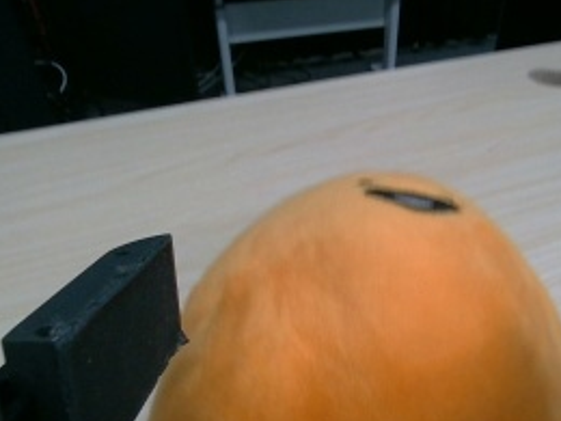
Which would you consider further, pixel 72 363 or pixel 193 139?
pixel 193 139

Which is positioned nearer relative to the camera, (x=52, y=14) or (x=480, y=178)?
(x=480, y=178)

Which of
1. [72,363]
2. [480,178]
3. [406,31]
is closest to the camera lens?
[72,363]

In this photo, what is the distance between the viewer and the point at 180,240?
11.45 inches

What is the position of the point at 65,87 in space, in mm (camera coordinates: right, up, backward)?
(-688, 398, -1620)

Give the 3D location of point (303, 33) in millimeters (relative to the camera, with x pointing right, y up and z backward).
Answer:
(102, 746, -1999)

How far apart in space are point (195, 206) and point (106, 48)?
1443mm

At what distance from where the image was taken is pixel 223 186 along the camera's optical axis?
33.5 centimetres

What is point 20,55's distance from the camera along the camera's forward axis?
1.340m

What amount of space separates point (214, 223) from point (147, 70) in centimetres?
145.2

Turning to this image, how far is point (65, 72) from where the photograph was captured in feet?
5.287

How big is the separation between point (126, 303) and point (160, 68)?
165.2 centimetres

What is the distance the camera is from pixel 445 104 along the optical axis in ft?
1.372

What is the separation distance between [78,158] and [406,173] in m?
0.248

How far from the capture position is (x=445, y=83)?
45.7 centimetres

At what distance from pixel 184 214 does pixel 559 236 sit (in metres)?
0.235

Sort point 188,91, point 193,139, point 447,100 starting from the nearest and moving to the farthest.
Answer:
1. point 193,139
2. point 447,100
3. point 188,91

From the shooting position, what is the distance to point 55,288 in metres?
0.267

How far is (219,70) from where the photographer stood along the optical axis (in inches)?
80.01

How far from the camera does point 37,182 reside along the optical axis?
14.02 inches

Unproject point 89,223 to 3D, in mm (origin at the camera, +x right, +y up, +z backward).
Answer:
(-119, -8, -311)

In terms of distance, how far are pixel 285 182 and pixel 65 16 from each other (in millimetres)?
1467

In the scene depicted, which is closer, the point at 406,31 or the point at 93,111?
the point at 93,111
